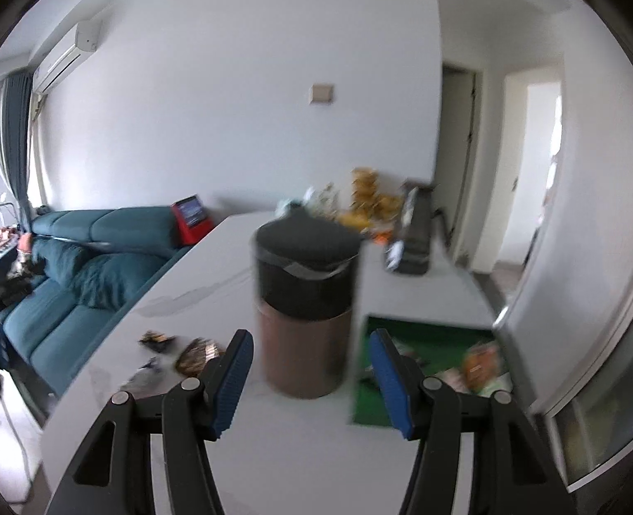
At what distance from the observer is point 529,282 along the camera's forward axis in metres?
1.126

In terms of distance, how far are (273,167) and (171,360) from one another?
34.25 inches

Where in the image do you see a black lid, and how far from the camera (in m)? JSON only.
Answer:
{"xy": [304, 306], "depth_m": 0.270}

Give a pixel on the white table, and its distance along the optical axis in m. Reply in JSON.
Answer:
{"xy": [278, 446], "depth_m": 0.271}

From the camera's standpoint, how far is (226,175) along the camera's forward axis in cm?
108.1

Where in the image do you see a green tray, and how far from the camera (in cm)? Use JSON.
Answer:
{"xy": [373, 405], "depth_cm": 33.5}

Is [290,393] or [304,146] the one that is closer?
[290,393]

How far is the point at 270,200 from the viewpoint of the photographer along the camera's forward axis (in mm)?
1102

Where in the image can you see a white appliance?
(65,57)

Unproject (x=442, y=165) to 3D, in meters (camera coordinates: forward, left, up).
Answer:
(2.246, -1.277, 0.947)

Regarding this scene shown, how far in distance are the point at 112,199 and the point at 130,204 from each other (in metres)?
0.199

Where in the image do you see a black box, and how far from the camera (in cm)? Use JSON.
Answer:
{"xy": [414, 235], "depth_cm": 63.2}

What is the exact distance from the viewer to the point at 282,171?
1.035 m

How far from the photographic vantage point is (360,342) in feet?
1.473

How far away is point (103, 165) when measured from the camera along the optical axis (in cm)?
113.3

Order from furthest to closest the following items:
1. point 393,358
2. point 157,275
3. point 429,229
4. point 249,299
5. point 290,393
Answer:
point 157,275 > point 429,229 > point 249,299 > point 290,393 > point 393,358

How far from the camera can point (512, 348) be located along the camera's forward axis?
1204 millimetres

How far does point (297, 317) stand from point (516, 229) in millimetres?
2497

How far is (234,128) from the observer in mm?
972

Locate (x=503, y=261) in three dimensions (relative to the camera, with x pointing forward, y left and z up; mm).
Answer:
(2046, -1875, -20)

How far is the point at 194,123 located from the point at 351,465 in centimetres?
131.4

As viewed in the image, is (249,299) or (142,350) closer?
(142,350)
